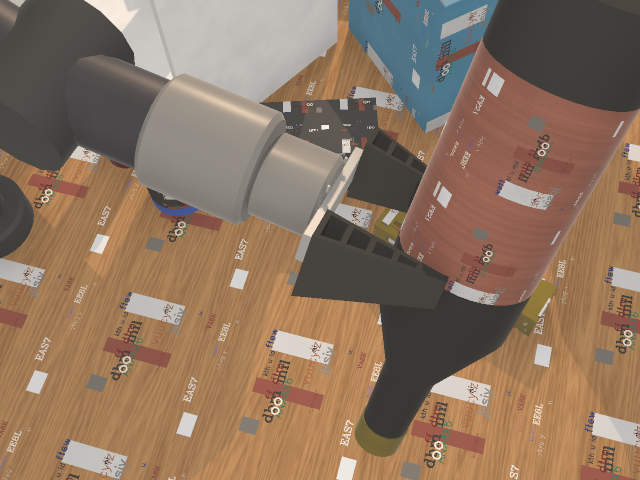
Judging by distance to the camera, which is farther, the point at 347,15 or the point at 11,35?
the point at 347,15

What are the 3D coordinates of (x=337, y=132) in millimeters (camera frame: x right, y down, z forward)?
(17, -107, 787)

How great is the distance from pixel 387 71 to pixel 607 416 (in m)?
0.43

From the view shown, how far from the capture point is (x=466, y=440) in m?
0.72

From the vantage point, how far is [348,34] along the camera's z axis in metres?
0.94

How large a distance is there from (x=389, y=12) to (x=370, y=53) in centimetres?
10.3

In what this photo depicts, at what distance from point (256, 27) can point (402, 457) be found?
439 millimetres

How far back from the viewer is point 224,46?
77.6cm

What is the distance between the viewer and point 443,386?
74.2cm

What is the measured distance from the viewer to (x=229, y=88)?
830 mm

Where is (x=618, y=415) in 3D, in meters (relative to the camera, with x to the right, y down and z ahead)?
(0.273, 0.161, 0.726)

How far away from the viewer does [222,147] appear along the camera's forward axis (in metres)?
0.40

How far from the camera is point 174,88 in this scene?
1.328ft

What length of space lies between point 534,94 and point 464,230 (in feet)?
0.24

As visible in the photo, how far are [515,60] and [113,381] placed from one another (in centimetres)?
54.9

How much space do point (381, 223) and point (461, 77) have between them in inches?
6.87

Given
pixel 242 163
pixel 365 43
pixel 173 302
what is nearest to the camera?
pixel 242 163

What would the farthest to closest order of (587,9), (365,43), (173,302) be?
(365,43), (173,302), (587,9)

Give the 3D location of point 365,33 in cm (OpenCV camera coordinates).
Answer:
(5.2, -23.4, 89.9)

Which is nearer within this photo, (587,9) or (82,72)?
(587,9)

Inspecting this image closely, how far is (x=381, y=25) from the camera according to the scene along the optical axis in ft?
2.78

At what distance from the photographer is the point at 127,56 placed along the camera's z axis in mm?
439

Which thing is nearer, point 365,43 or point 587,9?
point 587,9
